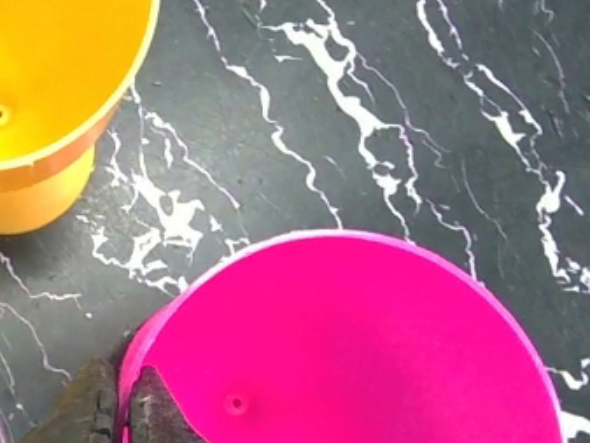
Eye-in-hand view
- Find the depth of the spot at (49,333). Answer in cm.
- I'd say 30.2 cm.
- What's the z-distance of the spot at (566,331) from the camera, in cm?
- Close to 38.3 cm.
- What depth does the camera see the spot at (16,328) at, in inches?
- About 11.7 in.
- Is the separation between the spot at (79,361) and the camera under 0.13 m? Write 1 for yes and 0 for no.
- 0
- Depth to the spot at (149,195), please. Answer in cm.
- 32.4 cm.
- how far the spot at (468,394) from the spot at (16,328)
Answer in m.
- Best guess: 0.204 m.
